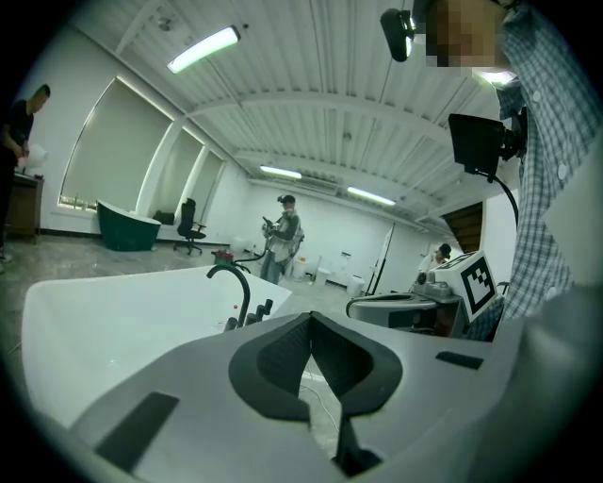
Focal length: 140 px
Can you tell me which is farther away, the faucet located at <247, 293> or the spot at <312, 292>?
The spot at <312, 292> is the more distant one.

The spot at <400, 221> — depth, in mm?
Roughly 4040 millimetres.

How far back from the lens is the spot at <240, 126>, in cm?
It's 253.9 centimetres away.

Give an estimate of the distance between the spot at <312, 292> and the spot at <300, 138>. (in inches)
137.7 inches

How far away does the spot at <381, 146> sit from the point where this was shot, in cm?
I'd say 207.5 centimetres.

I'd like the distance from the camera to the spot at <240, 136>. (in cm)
Depth: 292.9 centimetres.

